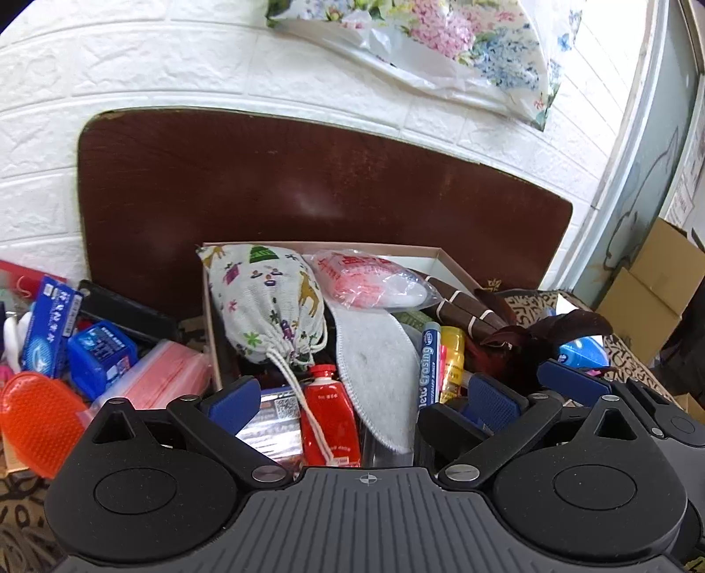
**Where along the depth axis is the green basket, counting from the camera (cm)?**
can't see any green basket

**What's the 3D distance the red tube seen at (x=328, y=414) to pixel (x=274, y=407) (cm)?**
3.7 centimetres

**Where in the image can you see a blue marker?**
(x=426, y=370)

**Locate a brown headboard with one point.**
(x=308, y=189)

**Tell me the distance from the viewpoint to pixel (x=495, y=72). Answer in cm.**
34.4 centimetres

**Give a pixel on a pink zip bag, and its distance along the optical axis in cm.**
(x=162, y=375), 24.0 centimetres

